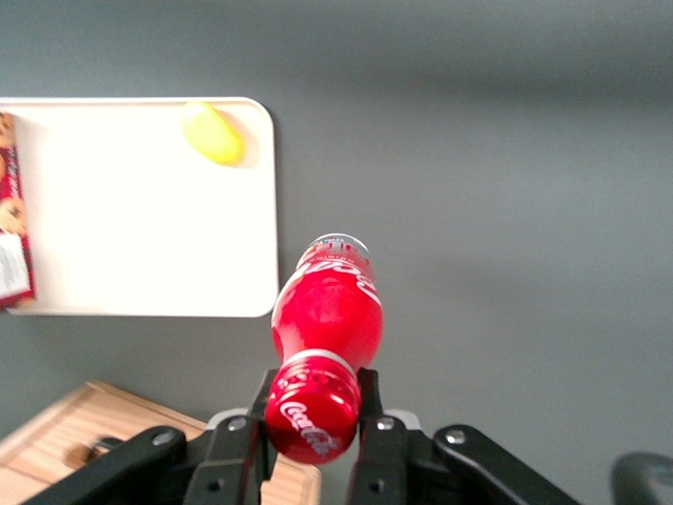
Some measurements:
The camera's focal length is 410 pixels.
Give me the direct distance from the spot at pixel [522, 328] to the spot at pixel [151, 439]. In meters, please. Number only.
0.504

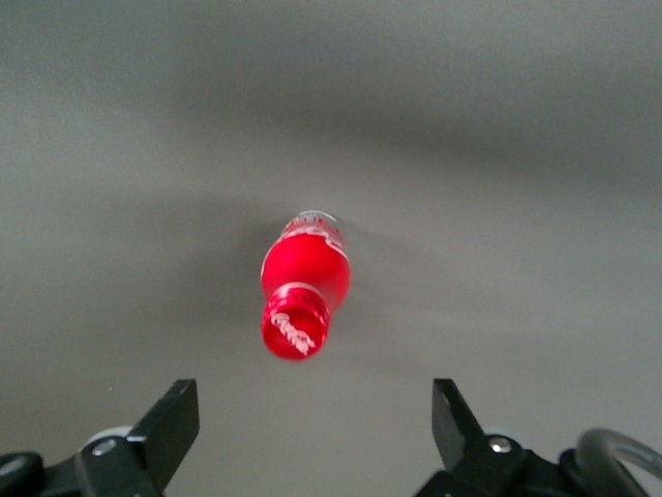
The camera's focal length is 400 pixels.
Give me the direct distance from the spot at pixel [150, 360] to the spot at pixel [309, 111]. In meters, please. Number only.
0.255

